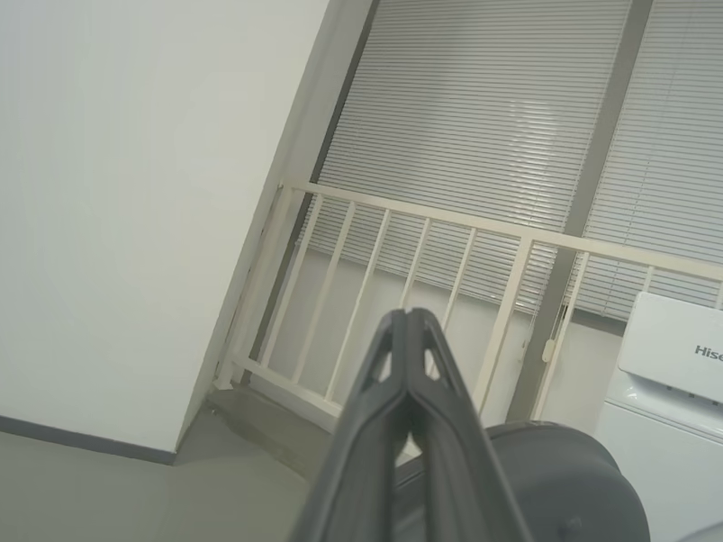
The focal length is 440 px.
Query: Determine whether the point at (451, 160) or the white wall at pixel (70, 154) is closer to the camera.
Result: white wall at pixel (70, 154)
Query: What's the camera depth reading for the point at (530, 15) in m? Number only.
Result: 1.55
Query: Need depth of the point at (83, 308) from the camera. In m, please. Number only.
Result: 1.28
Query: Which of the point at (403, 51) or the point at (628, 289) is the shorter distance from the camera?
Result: point at (628, 289)
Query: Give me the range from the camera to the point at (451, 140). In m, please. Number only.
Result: 1.63
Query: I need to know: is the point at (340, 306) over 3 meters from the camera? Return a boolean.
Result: false
